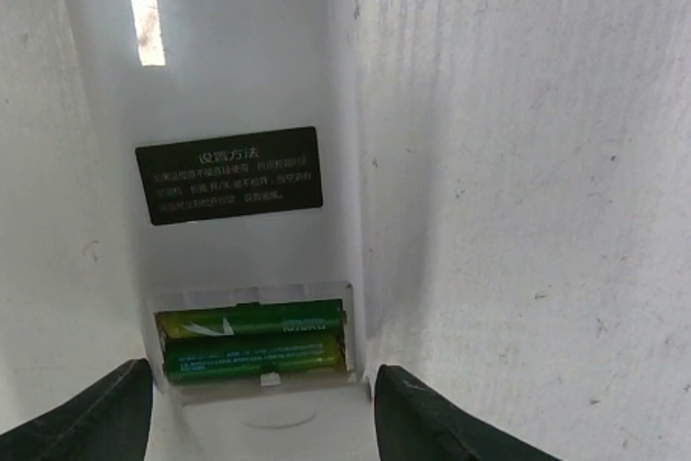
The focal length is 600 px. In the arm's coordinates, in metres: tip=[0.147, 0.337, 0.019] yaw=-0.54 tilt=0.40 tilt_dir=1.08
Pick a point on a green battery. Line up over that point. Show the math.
Green battery: pixel (206, 360)
Spot straight below the gripper: (260, 376)
Error right in the image ≈ -0.013 m
Error up in the image ≈ 0.005 m
Image right, in the arm's axes = (cos(yaw), sin(yaw)) = (cos(-0.54), sin(-0.54)) = (0.858, -0.514)
Image up, in the arm's axes = (-sin(yaw), cos(yaw)) = (0.514, 0.858)
Move = error right × image right + error up × image up = -0.013 × (0.858, -0.514) + 0.005 × (0.514, 0.858) = (-0.009, 0.011) m
Goal = tip + move = (0.147, 0.337) + (-0.009, 0.011) = (0.138, 0.348) m
Distance to move = √((-0.009)² + 0.011²) = 0.014 m
Lined up before the move (within 0.02 m)? 0.014 < 0.02, so yes
